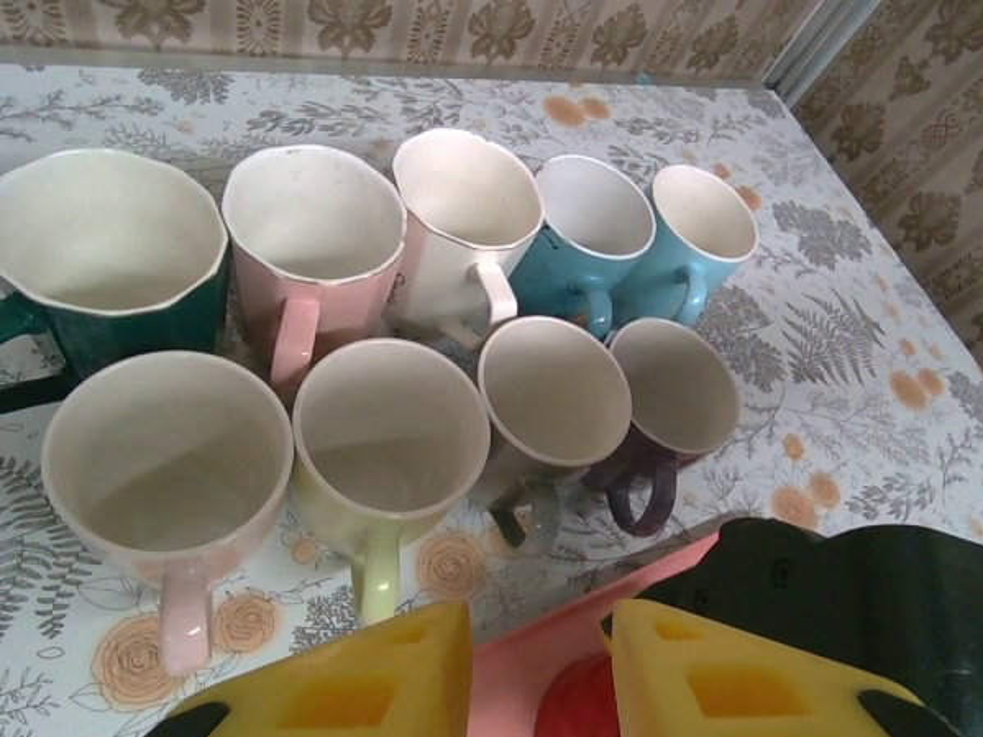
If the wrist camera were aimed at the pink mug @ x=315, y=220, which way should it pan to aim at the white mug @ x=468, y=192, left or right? right
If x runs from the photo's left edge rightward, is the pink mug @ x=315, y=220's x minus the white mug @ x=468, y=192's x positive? no
